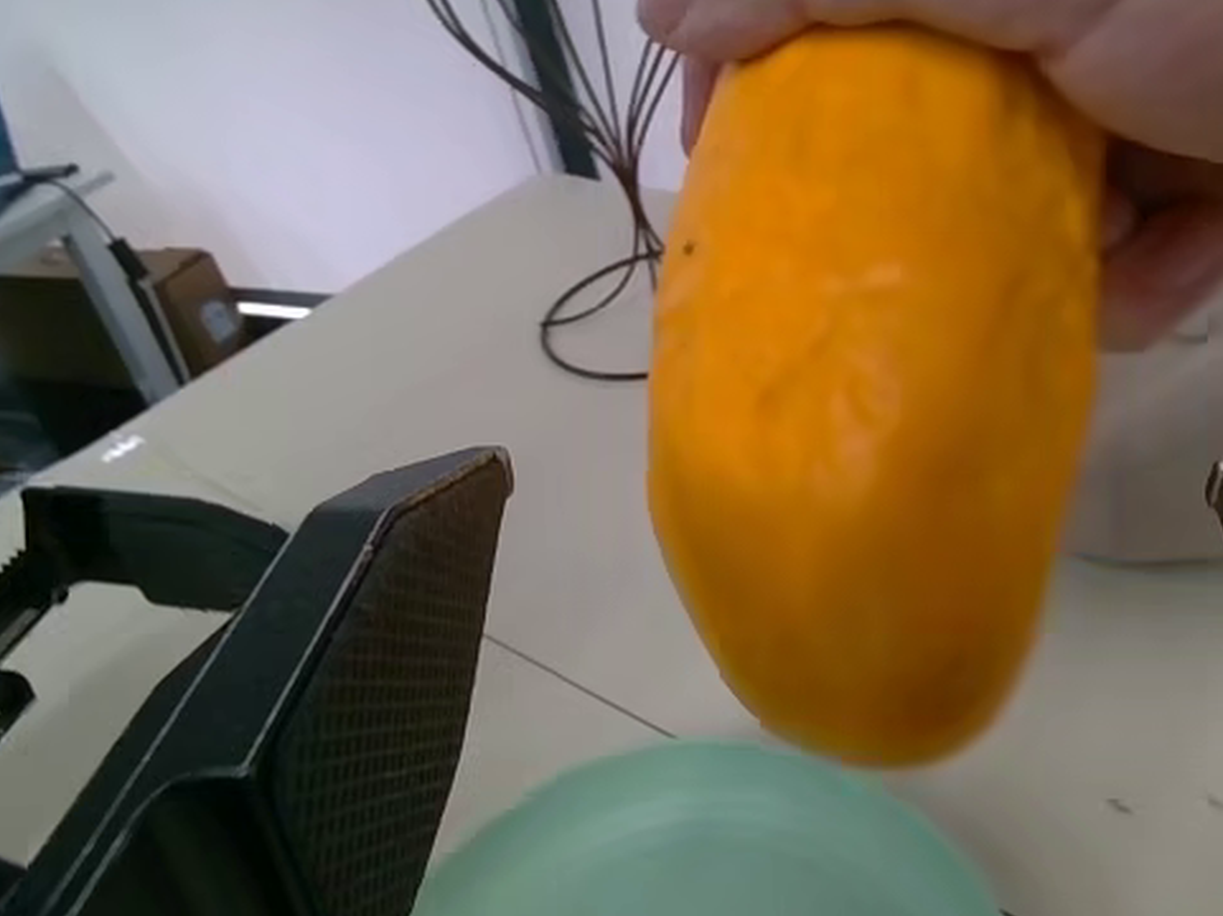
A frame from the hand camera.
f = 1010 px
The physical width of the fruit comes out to 1.9 in.
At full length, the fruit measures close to 3.0 in.
